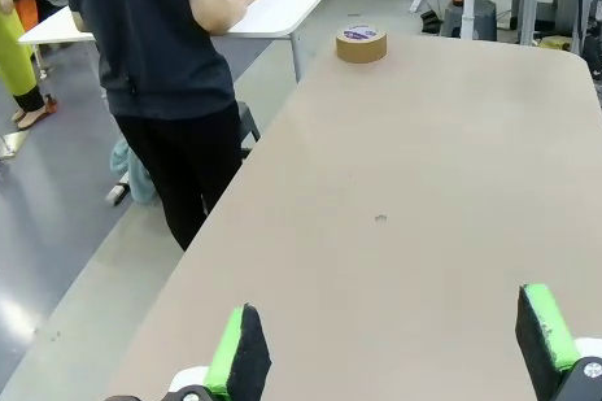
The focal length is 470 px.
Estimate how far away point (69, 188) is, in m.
2.09
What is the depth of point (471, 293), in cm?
53.0
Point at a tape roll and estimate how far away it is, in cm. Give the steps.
Position in the image: (362, 42)
Edges: (336, 44), (387, 44)
Size in the image = 387 - 336 = 51 px
Real size: about 10.7 cm
Distance = focal length * real size / size in the image = 470 * 10.7 / 51 = 98.6 cm
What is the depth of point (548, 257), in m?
0.56
